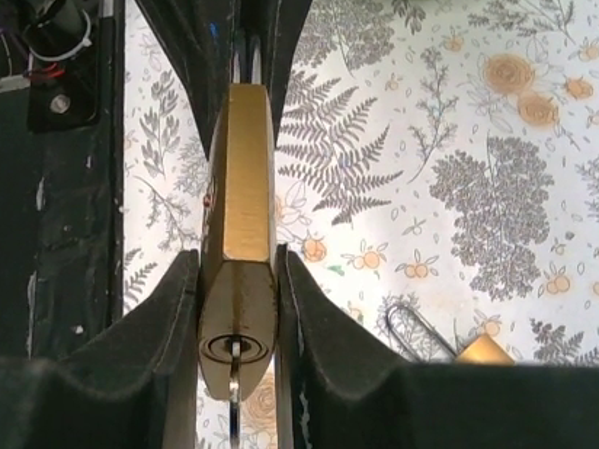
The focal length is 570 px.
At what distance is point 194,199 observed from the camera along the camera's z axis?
47.0cm

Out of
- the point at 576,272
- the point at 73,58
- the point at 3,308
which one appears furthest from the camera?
the point at 73,58

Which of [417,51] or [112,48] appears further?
[112,48]

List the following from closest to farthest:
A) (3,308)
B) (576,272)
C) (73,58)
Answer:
(576,272)
(3,308)
(73,58)

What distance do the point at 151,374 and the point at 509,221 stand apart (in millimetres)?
406

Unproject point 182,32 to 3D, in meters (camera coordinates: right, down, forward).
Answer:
(-0.040, -0.066, 0.190)

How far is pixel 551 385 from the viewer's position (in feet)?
0.12

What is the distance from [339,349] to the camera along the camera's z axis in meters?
0.09

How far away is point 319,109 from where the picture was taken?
1.604 ft

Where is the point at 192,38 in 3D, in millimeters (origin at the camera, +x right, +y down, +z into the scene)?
(-35, -61, 182)

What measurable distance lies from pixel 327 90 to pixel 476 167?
0.454 ft

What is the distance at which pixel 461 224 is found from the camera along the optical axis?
0.44 metres

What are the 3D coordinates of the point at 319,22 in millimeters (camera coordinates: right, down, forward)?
(18, -187, 521)

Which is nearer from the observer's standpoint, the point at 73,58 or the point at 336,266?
the point at 336,266

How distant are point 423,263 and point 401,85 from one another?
15.8 cm

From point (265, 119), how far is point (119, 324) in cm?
5.6

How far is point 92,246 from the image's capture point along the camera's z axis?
1.525 feet

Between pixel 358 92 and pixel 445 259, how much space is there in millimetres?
160

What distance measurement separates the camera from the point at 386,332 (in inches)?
16.54

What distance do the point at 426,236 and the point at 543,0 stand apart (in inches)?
9.64

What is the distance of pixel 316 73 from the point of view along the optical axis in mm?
502

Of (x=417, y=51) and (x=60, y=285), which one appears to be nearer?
(x=60, y=285)

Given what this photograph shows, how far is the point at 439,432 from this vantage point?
0.133ft
